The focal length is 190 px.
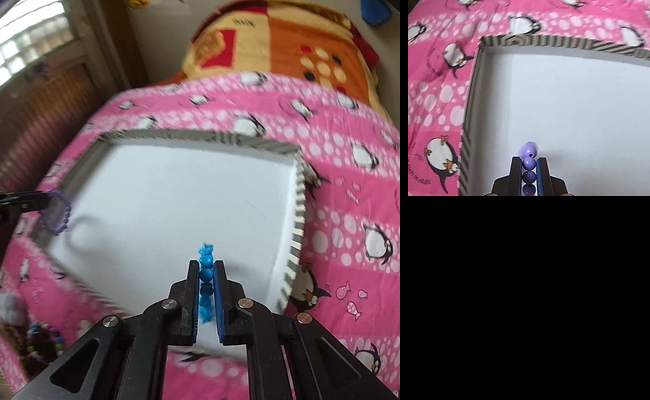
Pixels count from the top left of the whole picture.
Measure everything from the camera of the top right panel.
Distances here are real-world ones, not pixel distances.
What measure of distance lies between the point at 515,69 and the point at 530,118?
71mm

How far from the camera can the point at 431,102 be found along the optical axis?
0.681 feet

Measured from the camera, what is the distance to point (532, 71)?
237 millimetres

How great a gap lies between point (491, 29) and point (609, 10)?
218 mm

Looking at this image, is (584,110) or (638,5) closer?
(584,110)

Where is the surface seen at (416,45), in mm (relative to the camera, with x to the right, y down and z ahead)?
(-171, -87, 242)

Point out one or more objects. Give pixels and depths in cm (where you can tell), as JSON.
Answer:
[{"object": "white tray", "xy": [575, 103], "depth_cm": 21.6}, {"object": "purple bracelet", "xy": [529, 162]}, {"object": "penguin bedspread", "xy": [424, 92], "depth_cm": 21.1}]

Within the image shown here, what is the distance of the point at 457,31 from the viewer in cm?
25.8

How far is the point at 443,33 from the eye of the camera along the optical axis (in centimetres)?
25.6

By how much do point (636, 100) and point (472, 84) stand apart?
0.21 metres

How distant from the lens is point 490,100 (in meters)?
0.21

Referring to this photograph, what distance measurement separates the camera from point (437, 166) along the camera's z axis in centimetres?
17.0

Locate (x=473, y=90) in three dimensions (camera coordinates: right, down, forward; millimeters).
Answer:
(-59, -8, 192)

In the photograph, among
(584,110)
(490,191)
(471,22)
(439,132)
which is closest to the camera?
(490,191)

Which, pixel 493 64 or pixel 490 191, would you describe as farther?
pixel 493 64

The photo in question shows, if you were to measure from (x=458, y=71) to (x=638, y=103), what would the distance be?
248mm

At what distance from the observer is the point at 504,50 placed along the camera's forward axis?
0.799 feet

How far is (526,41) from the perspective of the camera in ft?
0.76
